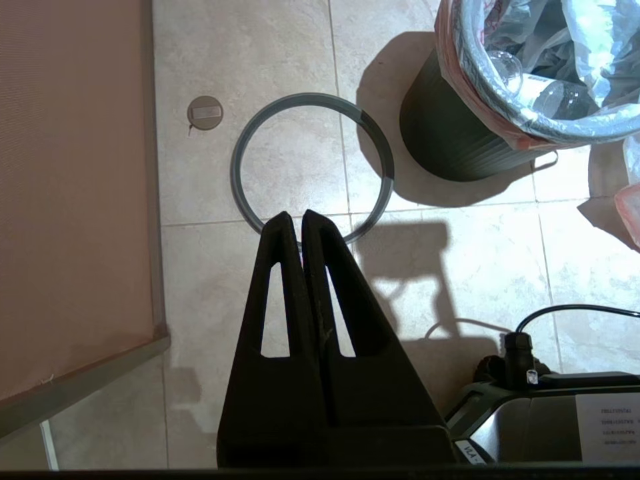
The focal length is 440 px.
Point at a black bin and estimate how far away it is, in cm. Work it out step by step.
Location: (453, 147)
Edge pixels: (407, 92), (501, 172)
Apparent span = √((501 - 407)² + (172 - 92)²) = 123 px
Real span ≈ 18.3 cm
Depth = focal length · real span / apparent span = 440 · 18.3 / 123 = 65.5 cm
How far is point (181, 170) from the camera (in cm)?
69.8
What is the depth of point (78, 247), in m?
0.396
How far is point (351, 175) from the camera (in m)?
0.701
